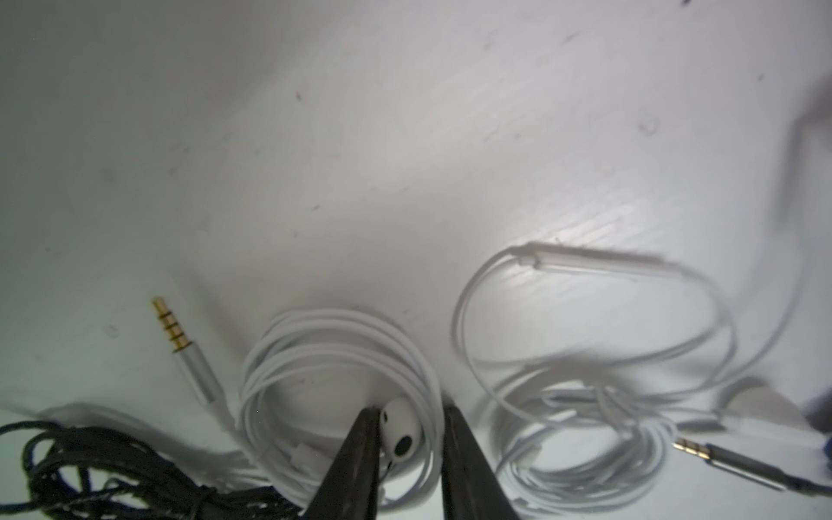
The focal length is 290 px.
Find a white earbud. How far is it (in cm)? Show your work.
Pixel: (401, 432)
Opposite edges: (381, 433), (422, 427)
Span in the image = sqrt((422 - 381)^2 + (433 - 427)^2) = 41 px
Actual span ≈ 1.2 cm
Depth = focal length * actual span / span in the image = 290 * 1.2 / 41 = 8.5 cm
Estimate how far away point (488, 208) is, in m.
0.07
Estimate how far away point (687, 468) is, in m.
0.10
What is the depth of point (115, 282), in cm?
8.4
